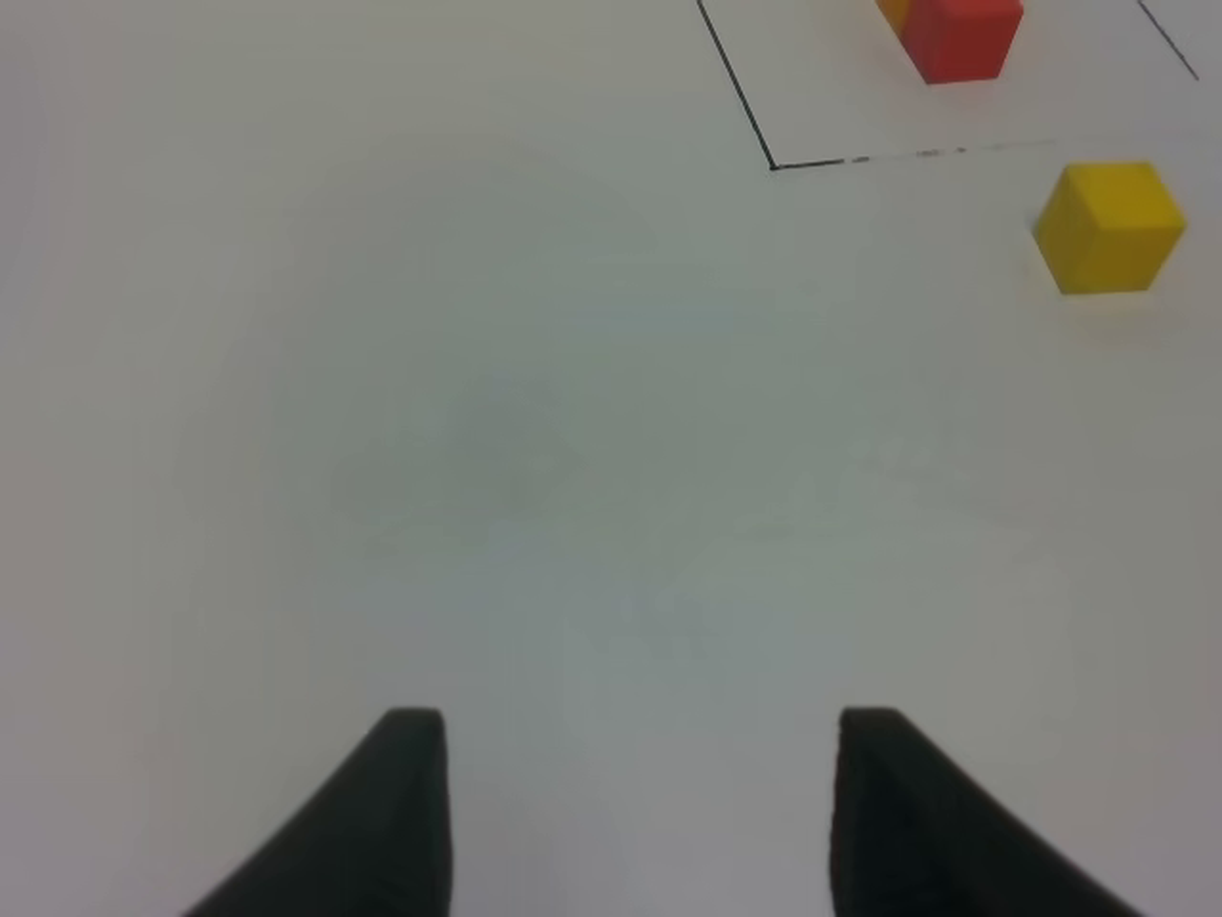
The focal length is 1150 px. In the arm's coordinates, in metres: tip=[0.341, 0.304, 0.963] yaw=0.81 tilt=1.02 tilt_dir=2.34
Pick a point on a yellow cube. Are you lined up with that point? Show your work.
Yellow cube: at (1110, 228)
Going straight down, the gripper lands: below the picture
Error right in the picture ≈ 0.212 m
Error up in the picture ≈ 0.302 m
Picture right, in the arm's axes = (cos(yaw), sin(yaw)) = (cos(0.81), sin(0.81)) = (0.689, 0.724)
Picture up, in the arm's axes = (-sin(yaw), cos(yaw)) = (-0.724, 0.689)
Move = error right · picture right + error up · picture up = 0.212 · (0.689, 0.724) + 0.302 · (-0.724, 0.689) = (-0.073, 0.362) m
New position = tip + move = (0.341, 0.304) + (-0.073, 0.362) = (0.268, 0.666) m
Length of the move = √((-0.073)² + 0.362²) = 0.369 m
Lined up (within 0.02 m)? 0.369 ≥ 0.02, so no
